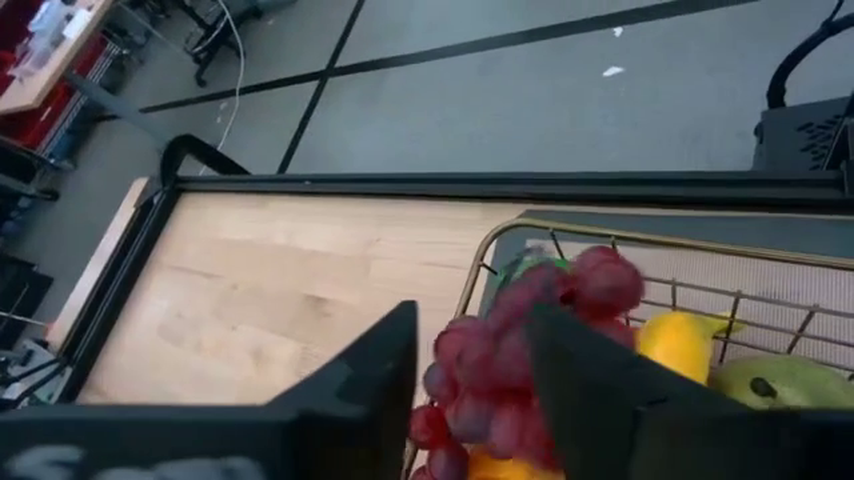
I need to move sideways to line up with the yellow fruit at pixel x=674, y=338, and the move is 10 centimetres to the right.
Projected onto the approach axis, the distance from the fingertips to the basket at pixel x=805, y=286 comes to 12 centimetres.
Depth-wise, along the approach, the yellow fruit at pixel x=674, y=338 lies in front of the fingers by 7 centimetres.
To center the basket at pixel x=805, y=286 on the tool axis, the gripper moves 20 centimetres to the right and 5 centimetres down.
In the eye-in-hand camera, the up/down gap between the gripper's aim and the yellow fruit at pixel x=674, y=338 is 5 centimetres down.
